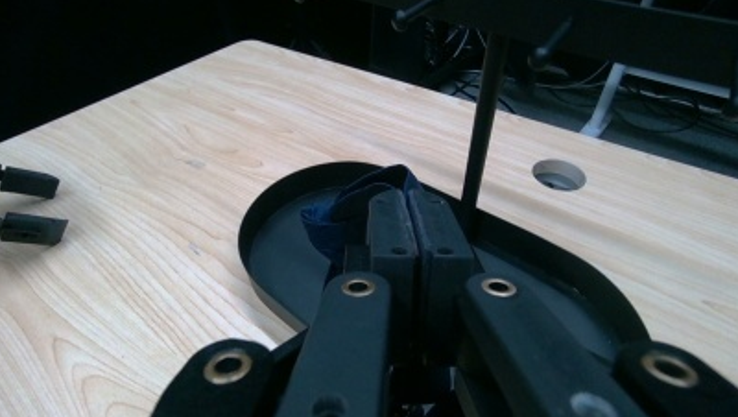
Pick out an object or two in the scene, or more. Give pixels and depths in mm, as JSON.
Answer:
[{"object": "post", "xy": [480, 128], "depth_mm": 246}, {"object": "tray", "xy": [268, 266], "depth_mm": 316}]

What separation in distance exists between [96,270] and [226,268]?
10.6 centimetres

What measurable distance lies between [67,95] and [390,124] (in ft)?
2.941

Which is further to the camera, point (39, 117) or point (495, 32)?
point (39, 117)

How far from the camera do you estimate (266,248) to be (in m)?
0.329

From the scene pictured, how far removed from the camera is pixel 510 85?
72.60 inches

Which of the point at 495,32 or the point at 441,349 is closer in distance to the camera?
the point at 441,349

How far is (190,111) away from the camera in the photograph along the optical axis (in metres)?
0.506

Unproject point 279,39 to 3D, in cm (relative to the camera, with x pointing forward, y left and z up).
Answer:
(147.6, 32.8, 62.1)

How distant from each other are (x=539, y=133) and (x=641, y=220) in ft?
0.472

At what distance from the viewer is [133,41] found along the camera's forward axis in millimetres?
1032

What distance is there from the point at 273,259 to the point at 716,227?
0.367 m

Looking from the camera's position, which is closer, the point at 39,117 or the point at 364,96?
the point at 364,96

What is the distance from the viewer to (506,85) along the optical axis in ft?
6.038

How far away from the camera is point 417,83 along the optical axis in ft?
5.518

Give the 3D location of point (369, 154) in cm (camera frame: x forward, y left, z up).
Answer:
(42.5, -0.1, 5.7)

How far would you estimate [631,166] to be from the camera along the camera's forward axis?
1.283ft

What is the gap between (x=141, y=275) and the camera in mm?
316
